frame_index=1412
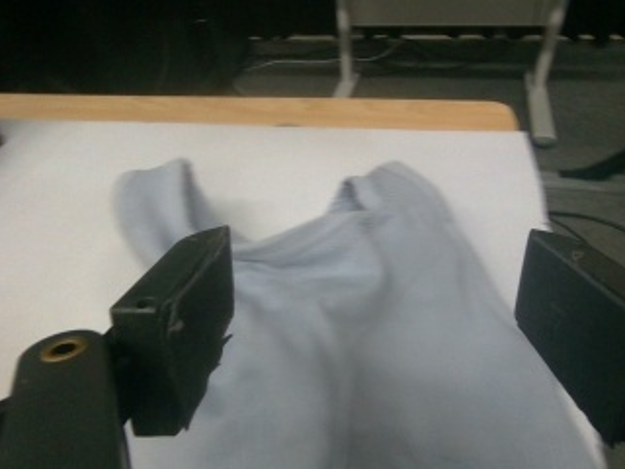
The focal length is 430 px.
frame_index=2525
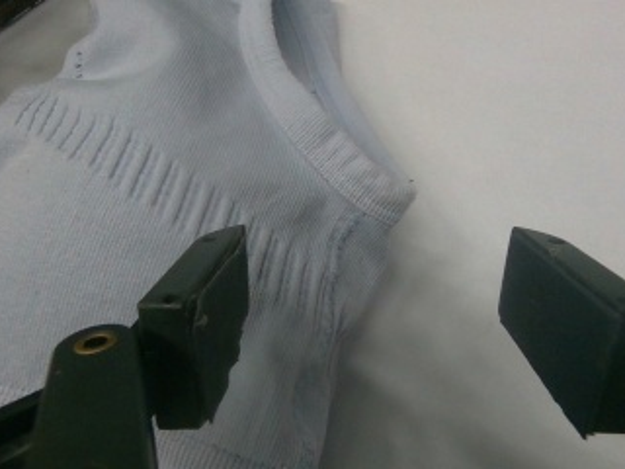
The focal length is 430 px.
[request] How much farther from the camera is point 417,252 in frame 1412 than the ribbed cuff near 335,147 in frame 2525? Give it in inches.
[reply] 5.2
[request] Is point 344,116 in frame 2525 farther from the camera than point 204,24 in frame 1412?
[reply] Nope
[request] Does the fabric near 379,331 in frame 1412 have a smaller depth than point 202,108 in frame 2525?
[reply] Nope
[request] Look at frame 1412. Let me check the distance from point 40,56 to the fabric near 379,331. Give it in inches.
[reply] 63.7
